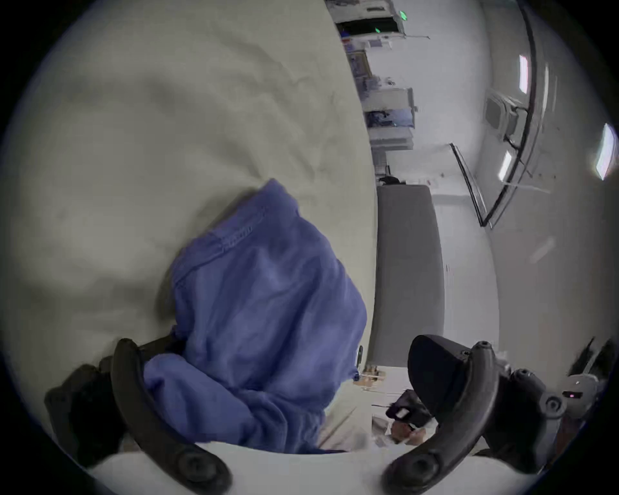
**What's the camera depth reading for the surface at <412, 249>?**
119.5cm

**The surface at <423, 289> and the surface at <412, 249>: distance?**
30.1cm

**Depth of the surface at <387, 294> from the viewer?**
113.9cm

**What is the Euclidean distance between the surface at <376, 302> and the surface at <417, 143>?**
784.7cm

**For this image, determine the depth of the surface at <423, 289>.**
105.3cm

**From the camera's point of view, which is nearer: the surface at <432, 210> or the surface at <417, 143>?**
The surface at <432, 210>

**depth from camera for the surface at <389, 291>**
113.9cm

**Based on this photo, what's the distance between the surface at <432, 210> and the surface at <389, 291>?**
76.4cm

